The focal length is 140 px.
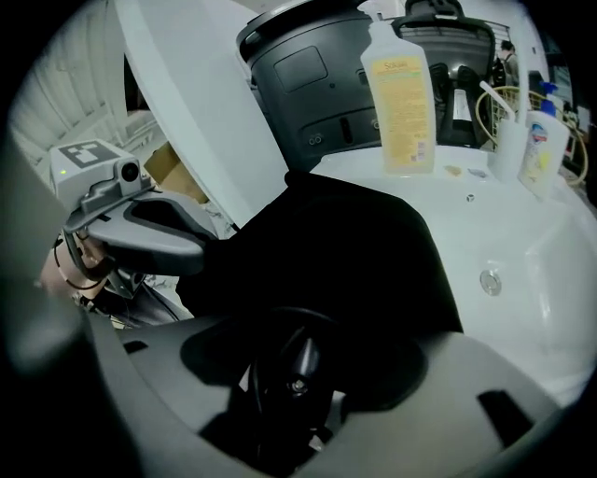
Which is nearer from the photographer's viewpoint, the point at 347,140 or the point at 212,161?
the point at 212,161

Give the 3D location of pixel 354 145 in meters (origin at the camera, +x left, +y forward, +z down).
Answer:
(-0.193, 0.429, -0.332)

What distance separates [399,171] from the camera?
0.728ft

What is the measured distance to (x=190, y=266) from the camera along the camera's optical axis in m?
0.074

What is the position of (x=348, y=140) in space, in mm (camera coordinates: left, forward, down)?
(-168, 423, -345)

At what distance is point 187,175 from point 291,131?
1.252m

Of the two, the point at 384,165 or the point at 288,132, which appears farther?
the point at 288,132

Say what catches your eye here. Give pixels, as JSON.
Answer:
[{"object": "bag", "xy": [365, 244]}, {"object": "dark machine housing", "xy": [317, 75]}, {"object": "black hair dryer", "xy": [293, 373]}]

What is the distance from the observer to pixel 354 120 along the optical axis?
0.369 m

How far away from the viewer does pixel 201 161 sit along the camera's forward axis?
1.203 feet

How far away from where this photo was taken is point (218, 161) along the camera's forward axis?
329mm

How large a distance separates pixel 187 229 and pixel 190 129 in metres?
0.405

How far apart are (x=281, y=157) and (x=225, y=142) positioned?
0.232 metres

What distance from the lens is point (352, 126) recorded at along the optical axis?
1.262ft

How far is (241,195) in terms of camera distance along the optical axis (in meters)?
0.406

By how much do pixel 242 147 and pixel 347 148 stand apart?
358mm

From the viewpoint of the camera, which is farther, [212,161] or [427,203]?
[212,161]

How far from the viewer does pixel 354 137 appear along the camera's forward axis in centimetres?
41.0
